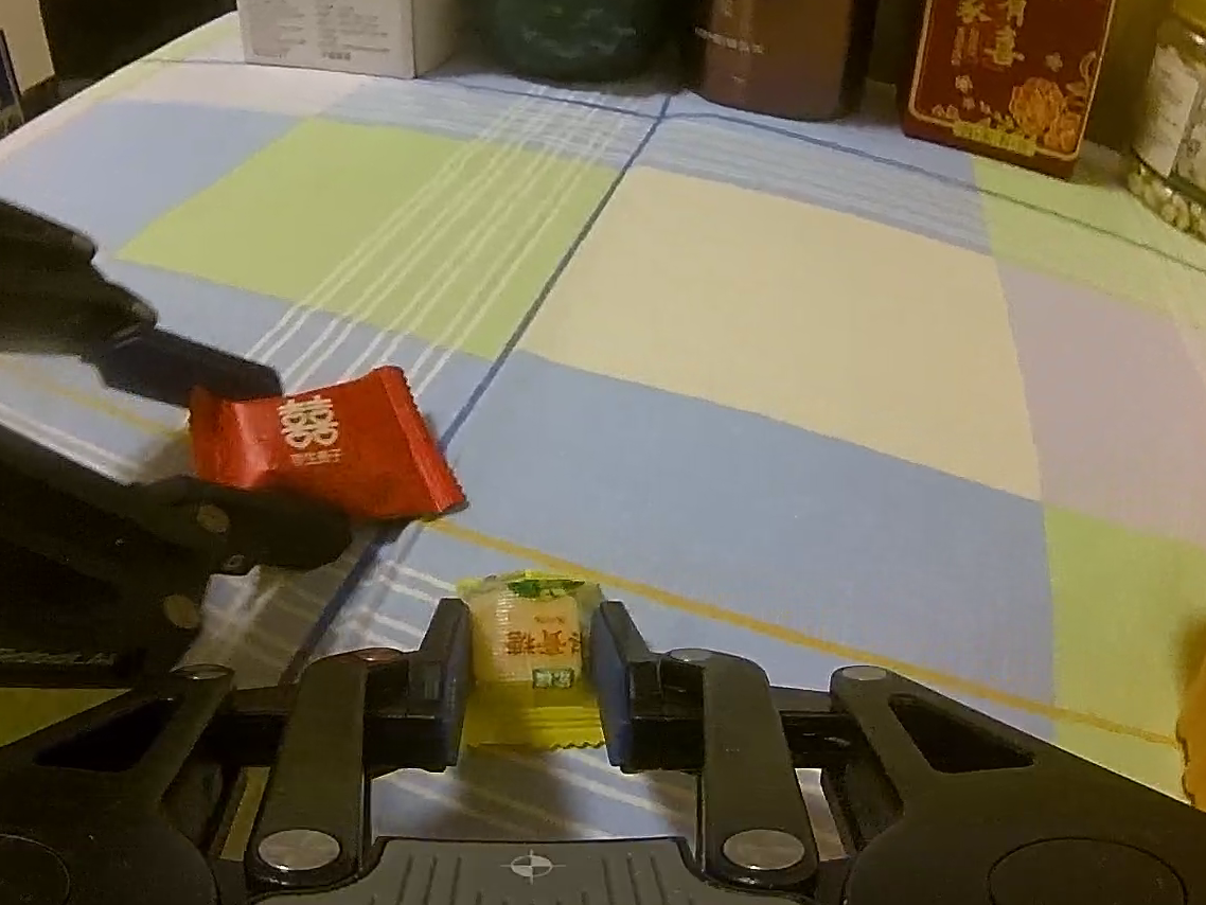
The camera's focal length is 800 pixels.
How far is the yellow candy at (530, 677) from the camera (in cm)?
14.7
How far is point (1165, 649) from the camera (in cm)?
15.5
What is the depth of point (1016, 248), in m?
0.300
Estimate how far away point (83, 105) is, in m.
0.437
